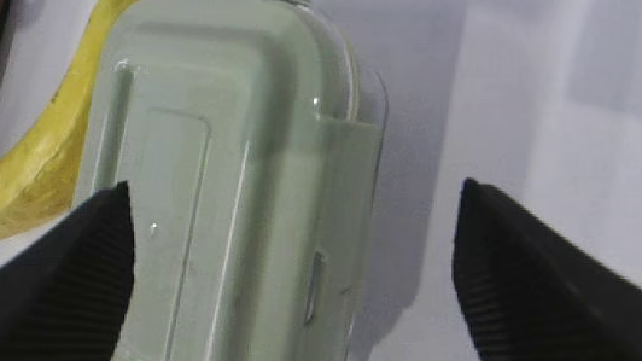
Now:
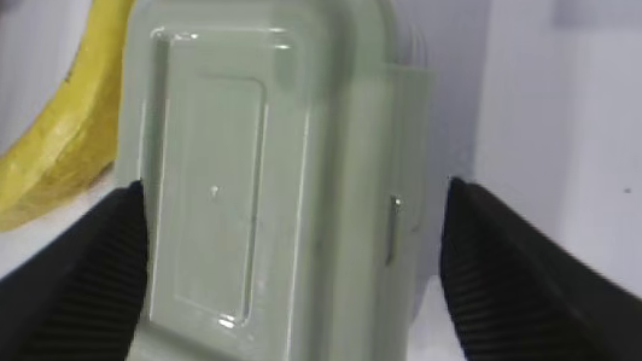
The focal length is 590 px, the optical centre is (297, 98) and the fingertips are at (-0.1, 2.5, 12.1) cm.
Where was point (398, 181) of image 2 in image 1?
[327, 239]
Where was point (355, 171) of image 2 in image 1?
[283, 223]
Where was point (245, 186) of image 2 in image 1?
[181, 227]
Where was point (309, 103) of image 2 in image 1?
[247, 148]
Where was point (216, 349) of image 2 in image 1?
out of view
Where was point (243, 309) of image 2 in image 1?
[165, 354]
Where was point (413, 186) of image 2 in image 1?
[346, 244]
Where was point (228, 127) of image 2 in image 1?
[174, 165]
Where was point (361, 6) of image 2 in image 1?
[305, 56]
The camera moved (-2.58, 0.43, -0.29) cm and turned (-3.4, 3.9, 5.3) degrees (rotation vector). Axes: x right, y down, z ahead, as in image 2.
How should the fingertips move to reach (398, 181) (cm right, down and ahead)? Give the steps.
Match in image 1: (327, 239)
Lens distortion: small
Corrected for the turn = (327, 239) rotated by (3.4, -3.9, -5.3) degrees = (298, 201)
Parallax in x = 298 - 398 = -100 px
Pixels from centre = 298 - 297 = 1 px
Depth = (focal length * move right - pixels from centre * move ahead) / parallax = (590 * (-2.58) - 1 * (-0.29)) / (-100) = (-1522.2 - (-0.29)) / (-100) = -1521.91 / (-100) = 15.2 cm
Right of the camera = (x - centre x) * depth / focal length = (398 - 297) * 15.2 / 590 = 2.6 cm
Down from the camera = (y - centre y) * depth / focal length = (181 - 98) * 15.2 / 590 = 2.1 cm
Offset = (right, down, depth) - fingertips = (2.6, 2.1, 15.2) - (-0.1, 2.5, 12.1) = (2.7, -0.4, 3.1) cm
Between the fingers? no
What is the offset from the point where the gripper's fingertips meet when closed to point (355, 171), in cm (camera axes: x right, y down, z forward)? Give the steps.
Match in image 1: (283, 223)
Lens distortion: small
Corrected for the turn = (283, 223) rotated by (3.4, -3.9, -5.3) degrees = (253, 190)
Parallax in x = 253 - 355 = -102 px
Pixels from centre = 253 - 297 = -44 px
Depth = (focal length * move right - pixels from centre * move ahead) / parallax = (590 * (-2.58) - (-44) * (-0.29)) / (-102) = (-1522.2 - 12.76) / (-102) = -1534.96 / (-102) = 15.0 cm
Right of the camera = (x - centre x) * depth / focal length = (355 - 297) * 15.0 / 590 = 1.5 cm
Down from the camera = (y - centre y) * depth / focal length = (171 - 98) * 15.0 / 590 = 1.9 cm
Offset = (right, down, depth) - fingertips = (1.5, 1.9, 15.0) - (-0.1, 2.5, 12.1) = (1.6, -0.6, 2.9) cm
Between the fingers? no
